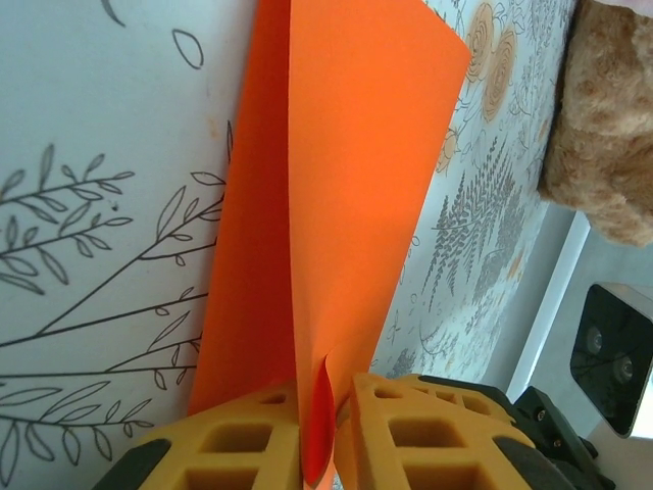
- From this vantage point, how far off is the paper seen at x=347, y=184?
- 95 mm.
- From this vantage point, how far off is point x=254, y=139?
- 71 mm.
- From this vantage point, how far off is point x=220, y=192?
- 71 mm.
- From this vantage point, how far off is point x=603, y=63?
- 256 mm.
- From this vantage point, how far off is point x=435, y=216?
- 173 mm.
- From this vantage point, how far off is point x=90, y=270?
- 56 mm.
